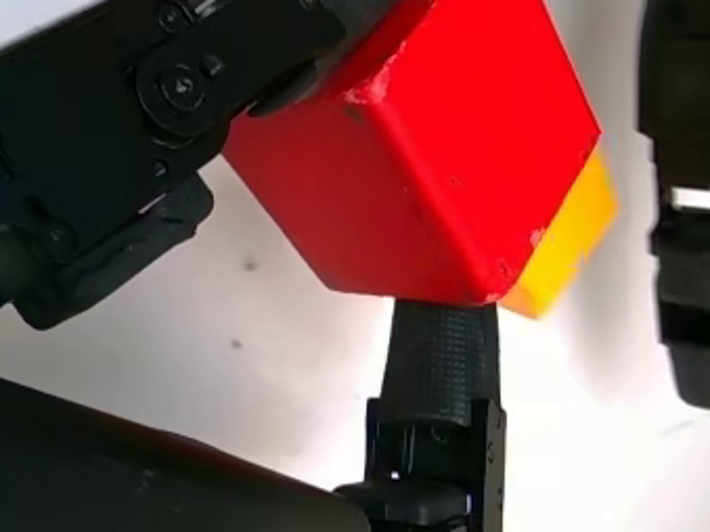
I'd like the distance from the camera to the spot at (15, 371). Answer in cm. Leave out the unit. 21
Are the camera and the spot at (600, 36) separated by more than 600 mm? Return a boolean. false
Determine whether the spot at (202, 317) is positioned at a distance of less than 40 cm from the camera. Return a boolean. true
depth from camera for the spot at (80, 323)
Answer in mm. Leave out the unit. 215
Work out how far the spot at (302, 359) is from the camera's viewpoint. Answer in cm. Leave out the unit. 28
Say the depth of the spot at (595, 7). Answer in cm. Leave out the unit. 33
